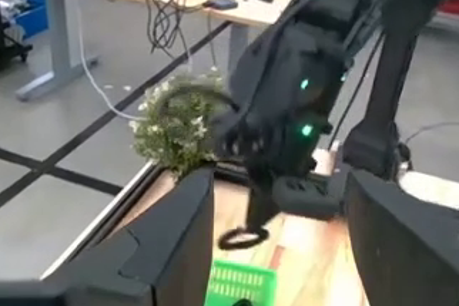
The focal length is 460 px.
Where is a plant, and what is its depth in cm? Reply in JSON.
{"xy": [171, 131], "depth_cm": 71.3}
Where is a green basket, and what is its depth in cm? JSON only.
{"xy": [238, 281], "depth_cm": 62.8}
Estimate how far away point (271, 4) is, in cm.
219.5
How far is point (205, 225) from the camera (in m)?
0.092
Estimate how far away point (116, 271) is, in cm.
6.1
